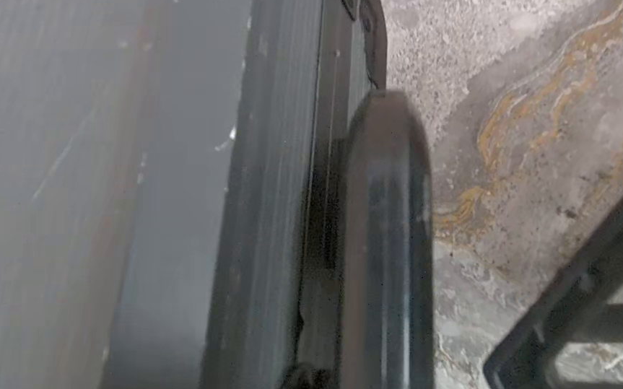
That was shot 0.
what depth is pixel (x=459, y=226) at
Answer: 0.19 m
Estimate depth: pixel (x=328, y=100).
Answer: 0.12 m
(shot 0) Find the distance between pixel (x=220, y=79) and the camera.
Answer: 0.10 m
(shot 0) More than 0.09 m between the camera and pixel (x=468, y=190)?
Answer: Yes
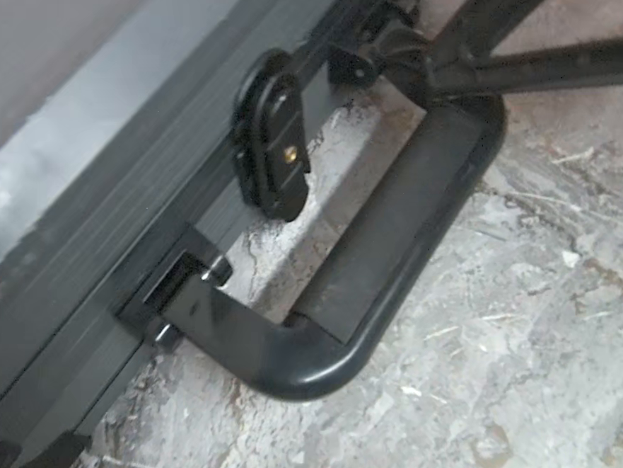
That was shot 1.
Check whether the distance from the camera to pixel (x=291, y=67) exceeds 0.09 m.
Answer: Yes
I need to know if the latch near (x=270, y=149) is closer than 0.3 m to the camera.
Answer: Yes
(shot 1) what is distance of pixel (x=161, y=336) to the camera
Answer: 0.14 m
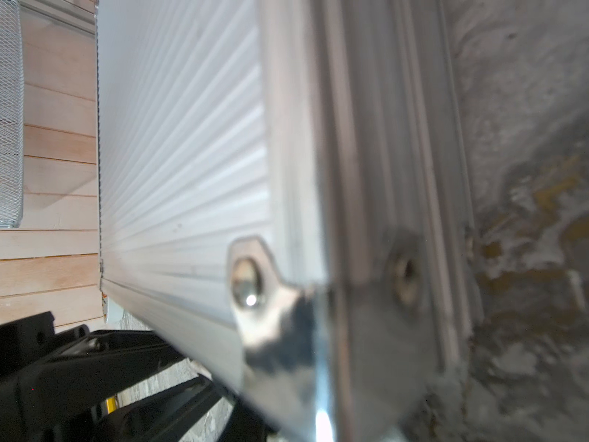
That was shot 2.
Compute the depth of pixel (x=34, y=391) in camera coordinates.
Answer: 0.09 m
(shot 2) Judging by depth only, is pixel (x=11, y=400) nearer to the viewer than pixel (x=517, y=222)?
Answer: No
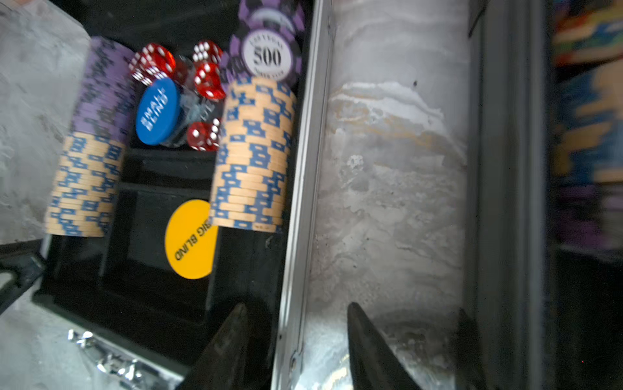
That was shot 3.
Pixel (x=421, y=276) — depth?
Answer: 0.11 m
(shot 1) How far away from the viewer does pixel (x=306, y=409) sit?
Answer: 0.16 m
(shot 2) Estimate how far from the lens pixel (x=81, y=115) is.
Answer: 0.49 m
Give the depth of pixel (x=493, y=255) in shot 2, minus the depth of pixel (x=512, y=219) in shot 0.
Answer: -0.12 m
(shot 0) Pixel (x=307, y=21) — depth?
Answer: 0.12 m
